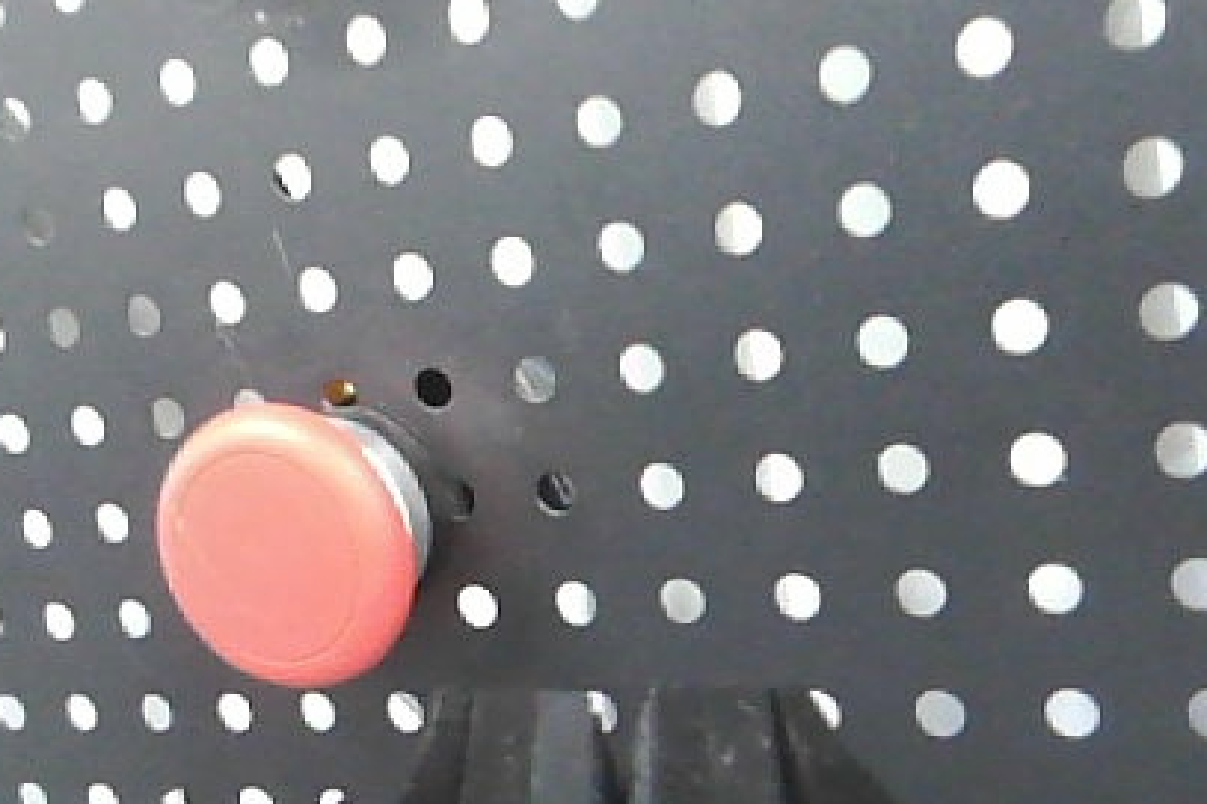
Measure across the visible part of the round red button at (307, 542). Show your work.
Physical span ≈ 4.0 cm
Edges: (168, 471), (416, 598)
Apparent span = sqrt((416 - 168)^2 + (598 - 471)^2) = 279 px
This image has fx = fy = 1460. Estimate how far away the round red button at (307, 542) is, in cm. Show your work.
Distance = focal length * physical span / apparent span = 1460 * 4.0 / 279 = 20.9 cm
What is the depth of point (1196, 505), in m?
0.179
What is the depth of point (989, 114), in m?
0.180
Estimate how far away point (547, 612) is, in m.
0.221
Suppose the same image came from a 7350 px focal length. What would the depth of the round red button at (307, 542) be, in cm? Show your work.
Distance = focal length * physical span / apparent span = 7350 * 4.0 / 279 = 105.4 cm
